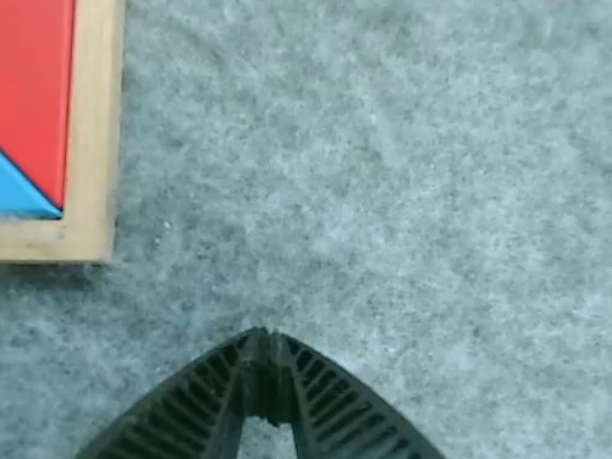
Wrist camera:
Input: From the camera, how far is the carpet near x=450, y=131? I need it in cm. A rough figure will do. Leave out the unit.
Output: 15
Input: How far back from the lens is the point at x=17, y=193? I need it in cm. A rough figure will do. Leave out the unit.
Output: 12
Input: how far is it the point at x=354, y=357 to the carpet near x=450, y=131
I need it in cm. A rough figure will do. Leave out the unit.
Output: 6
Input: In this picture, how far from the camera is the point at x=354, y=357? I need it in cm. A rough figure will do. Leave out the unit.
Output: 13
Input: Estimate the camera's range to the point at x=128, y=259. I need it in cm. A rough figure will do. Leave out the unit.
Output: 13
